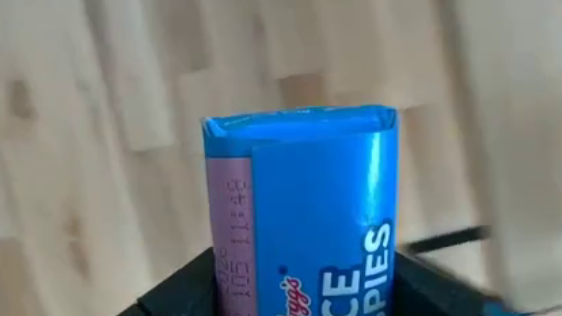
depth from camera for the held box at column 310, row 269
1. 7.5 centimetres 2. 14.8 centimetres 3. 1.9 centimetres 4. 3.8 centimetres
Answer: 1
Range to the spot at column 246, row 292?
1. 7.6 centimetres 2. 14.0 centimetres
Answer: 1
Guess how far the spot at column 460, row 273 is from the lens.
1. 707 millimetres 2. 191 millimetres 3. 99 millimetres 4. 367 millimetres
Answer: 4
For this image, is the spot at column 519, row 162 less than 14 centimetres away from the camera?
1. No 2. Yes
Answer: 1
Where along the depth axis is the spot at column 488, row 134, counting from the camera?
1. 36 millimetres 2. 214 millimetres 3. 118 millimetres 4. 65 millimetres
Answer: 2
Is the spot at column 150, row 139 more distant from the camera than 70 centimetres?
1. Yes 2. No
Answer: 2
